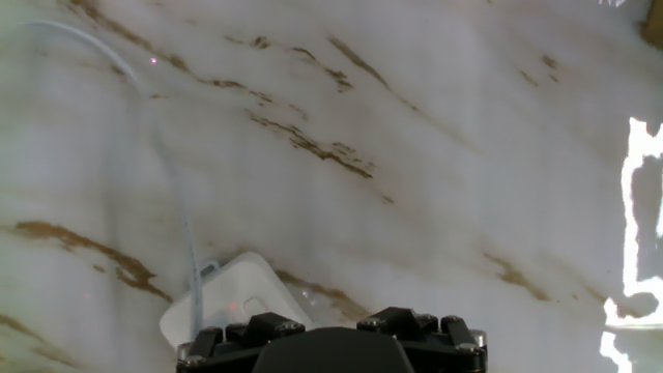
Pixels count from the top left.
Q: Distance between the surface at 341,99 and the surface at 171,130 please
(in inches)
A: 4.3
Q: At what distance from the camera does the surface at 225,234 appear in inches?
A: 12.2
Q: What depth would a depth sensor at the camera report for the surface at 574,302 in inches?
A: 12.8
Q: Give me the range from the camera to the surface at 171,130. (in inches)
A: 11.8
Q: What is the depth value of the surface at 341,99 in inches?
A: 11.9
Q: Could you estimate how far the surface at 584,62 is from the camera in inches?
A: 11.9
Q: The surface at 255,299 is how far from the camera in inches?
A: 11.4
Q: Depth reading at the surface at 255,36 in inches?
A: 11.6
